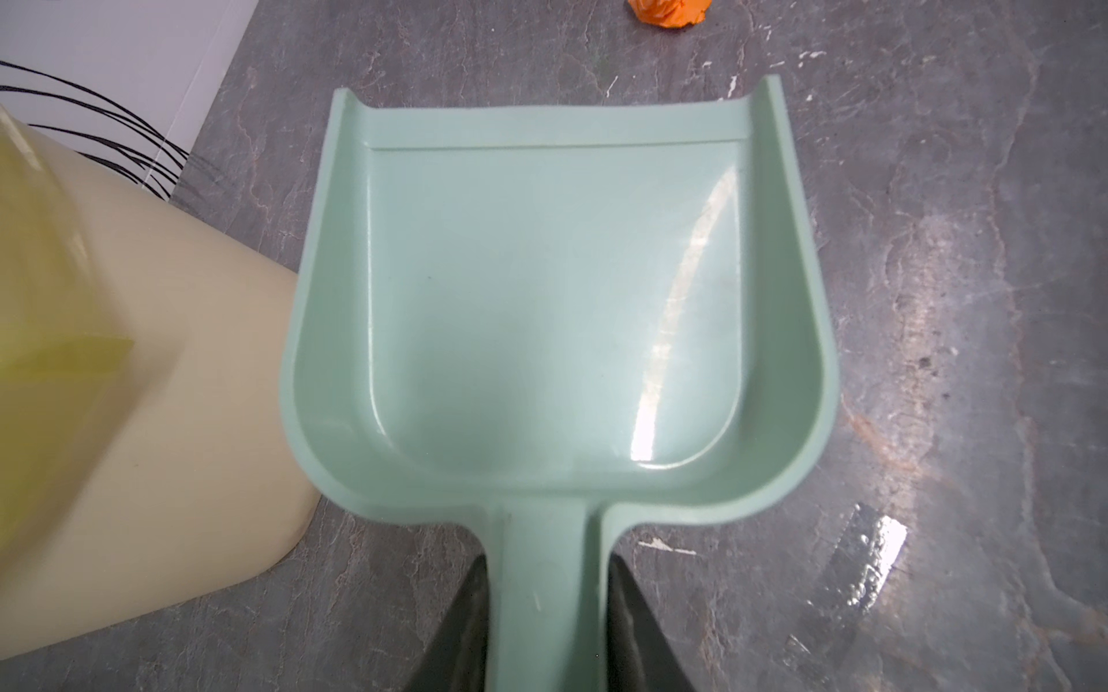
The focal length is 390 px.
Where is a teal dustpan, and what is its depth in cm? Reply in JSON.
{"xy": [557, 300], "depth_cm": 12.7}
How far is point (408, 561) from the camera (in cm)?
22.4
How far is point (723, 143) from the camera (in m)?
0.131
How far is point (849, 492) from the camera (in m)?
0.165
